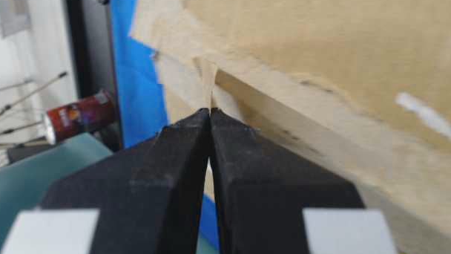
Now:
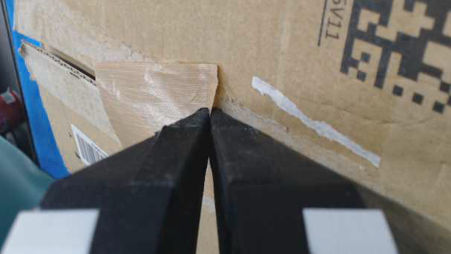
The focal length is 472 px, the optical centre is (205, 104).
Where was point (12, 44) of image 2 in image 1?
[114, 49]
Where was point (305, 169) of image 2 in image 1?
on the gripper
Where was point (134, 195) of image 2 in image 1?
on the gripper
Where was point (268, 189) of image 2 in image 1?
on the gripper
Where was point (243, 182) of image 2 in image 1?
on the gripper
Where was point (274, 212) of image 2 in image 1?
on the gripper
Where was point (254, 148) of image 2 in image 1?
on the gripper
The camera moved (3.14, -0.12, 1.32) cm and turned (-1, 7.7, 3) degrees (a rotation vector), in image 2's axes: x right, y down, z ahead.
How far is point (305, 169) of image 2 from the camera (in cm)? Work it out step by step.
In image 1: it moves with the camera, so can't triangulate
Depth ≈ 9.7 cm
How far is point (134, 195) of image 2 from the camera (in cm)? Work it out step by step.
In image 1: it moves with the camera, so can't triangulate
Depth ≈ 7.8 cm
